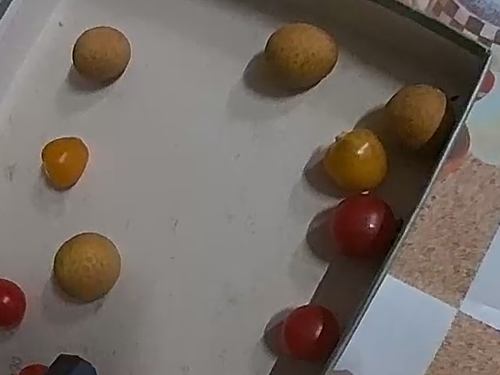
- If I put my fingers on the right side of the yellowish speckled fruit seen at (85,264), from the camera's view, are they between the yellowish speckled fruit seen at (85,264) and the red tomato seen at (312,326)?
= yes
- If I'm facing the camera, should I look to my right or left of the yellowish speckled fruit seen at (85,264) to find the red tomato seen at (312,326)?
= left
